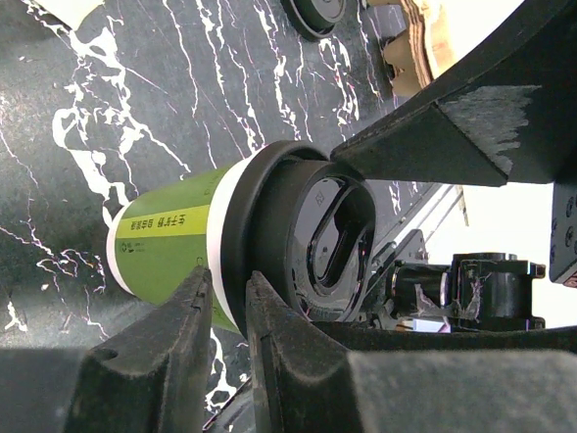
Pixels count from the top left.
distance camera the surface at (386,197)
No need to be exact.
The picture puts the surface at (386,197) at a depth of 51 cm.
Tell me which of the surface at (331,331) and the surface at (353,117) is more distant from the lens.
Of the surface at (331,331) and the surface at (353,117), the one with the larger depth is the surface at (353,117).
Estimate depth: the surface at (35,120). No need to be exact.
The picture puts the surface at (35,120) at a depth of 19 cm.
